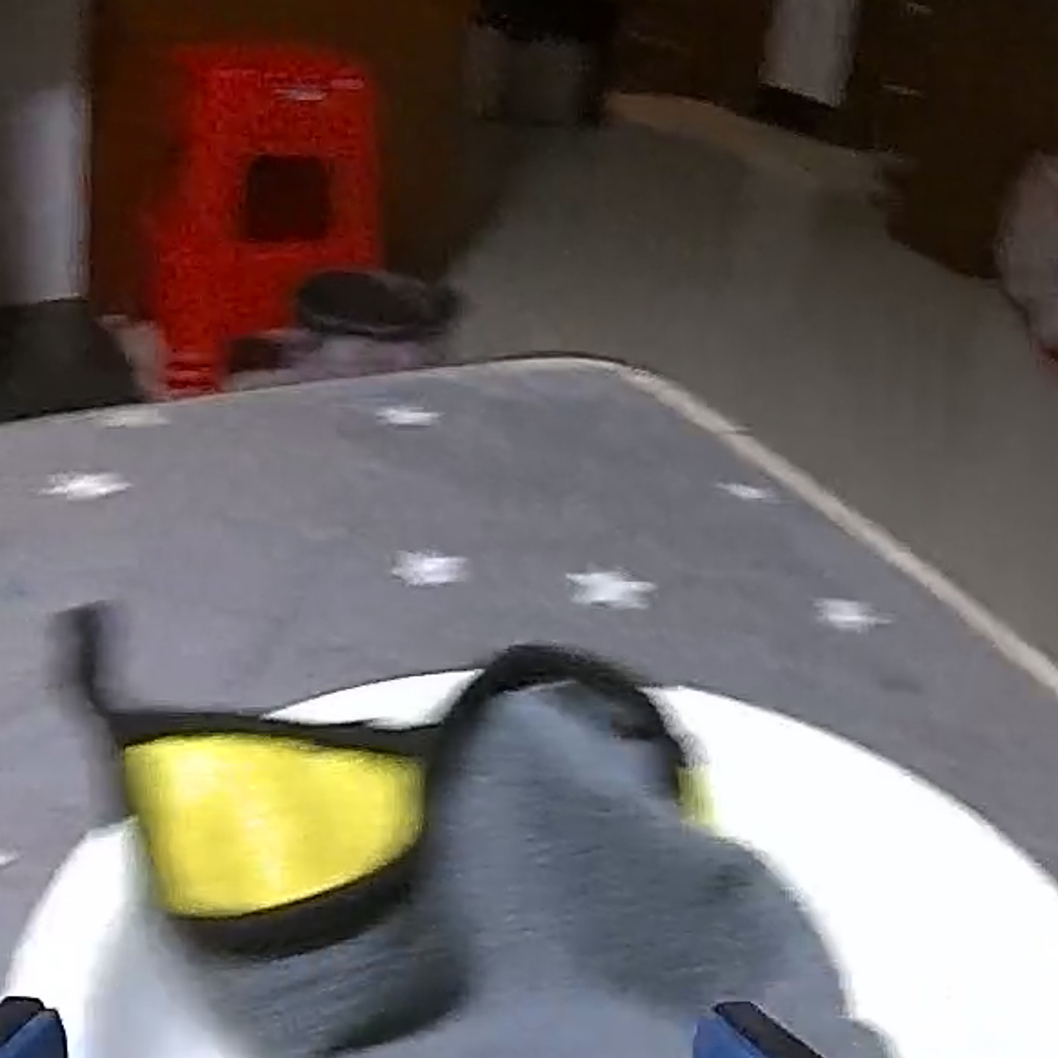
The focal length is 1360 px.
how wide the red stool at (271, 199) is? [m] Side to side, the width of the red stool at (271, 199) is about 0.374 m.
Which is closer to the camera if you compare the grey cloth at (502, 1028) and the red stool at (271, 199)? Of the grey cloth at (502, 1028) and the red stool at (271, 199), the one in front from the camera's view is the grey cloth.
